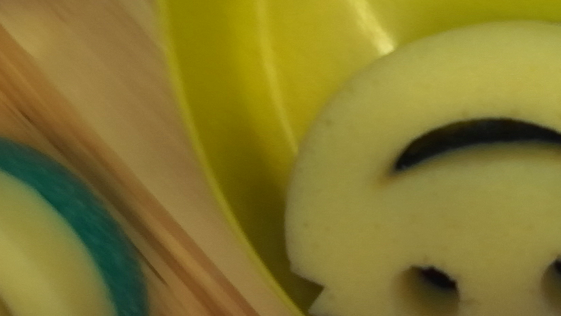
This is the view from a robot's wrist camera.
Prompt: Estimate the distance from the camera to the round yellow smiley sponge at (499, 208). (in centimetres) Digits only.
Response: 15.3

Prompt: does the spot at (515, 135) sit closer to the lens than the spot at (183, 34) does
Response: Yes.

Prompt: So how far away from us is the spot at (182, 279) in this picture (centimetres)? Digits only.
Response: 24.6

Prompt: Please verify whether the lens is less than 10 cm from the spot at (355, 233).
Response: No.

Prompt: At what distance from the camera does the spot at (154, 221) appear (centimetres)? Digits only.
Response: 24.2

Prompt: Where along the depth axis is the spot at (137, 118), counting from the camera (centimetres)? Digits only.
Response: 23.3

